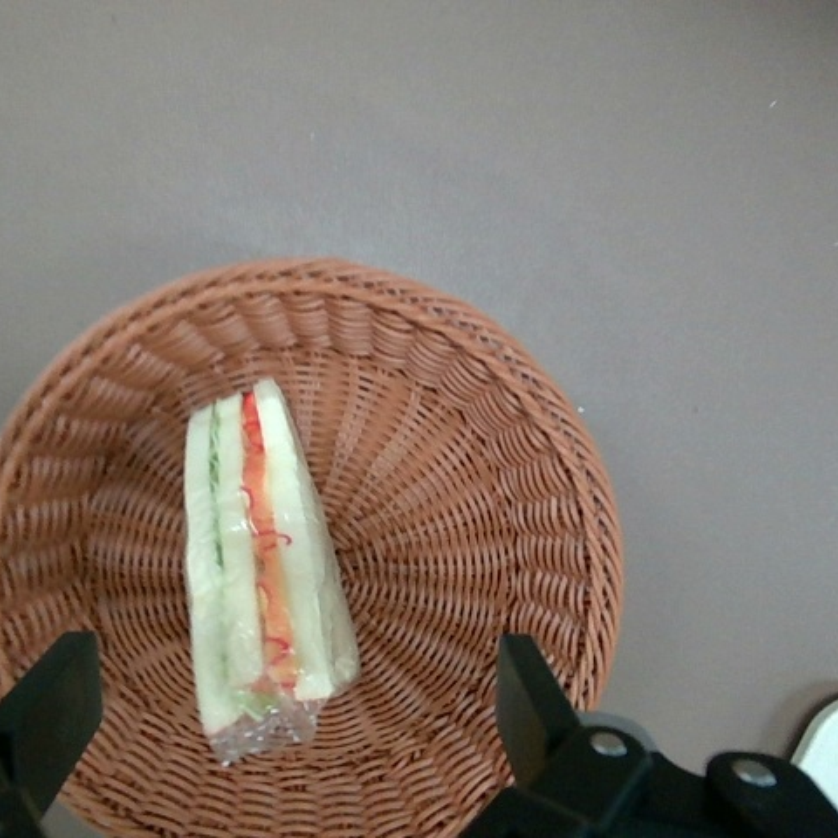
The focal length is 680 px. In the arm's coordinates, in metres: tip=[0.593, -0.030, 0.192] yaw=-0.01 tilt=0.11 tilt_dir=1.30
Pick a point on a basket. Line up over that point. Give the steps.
Basket: pixel (489, 454)
Where the gripper would land: (314, 547)
Error right in the image ~ 0.087 m
Error up in the image ~ 0.027 m
Image right, in the arm's axes = (cos(yaw), sin(yaw)) = (cos(-0.01), sin(-0.01)) = (1.000, -0.010)
Image up, in the arm's axes = (-sin(yaw), cos(yaw)) = (0.010, 1.000)
Move = error right * image right + error up * image up = 0.087 * (1.000, -0.010) + 0.027 * (0.010, 1.000) = (0.087, 0.026) m
Target = tip + move = (0.593, -0.030) + (0.087, 0.026) = (0.680, -0.004) m
Distance to move = sqrt(0.087**2 + 0.026**2) = 0.091 m
Lined up before moving (within 0.02 m)? 0.091 >= 0.02, so no
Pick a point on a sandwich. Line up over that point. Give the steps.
Sandwich: pixel (259, 559)
Where the gripper would land: (314, 547)
Error right in the image ~ -0.020 m
Error up in the image ~ -0.002 m
Image right, in the arm's axes = (cos(yaw), sin(yaw)) = (cos(-0.01), sin(-0.01)) = (1.000, -0.010)
Image up, in the arm's axes = (-sin(yaw), cos(yaw)) = (0.010, 1.000)
Move = error right * image right + error up * image up = -0.020 * (1.000, -0.010) + (-0.002) * (0.010, 1.000) = (-0.020, -0.002) m
Target = tip + move = (0.593, -0.030) + (-0.020, -0.002) = (0.573, -0.032) m
Distance to move = sqrt((-0.020)**2 + (-0.002)**2) = 0.02010 m
Lined up before moving (within 0.02 m)? 0.02010 >= 0.02, so no
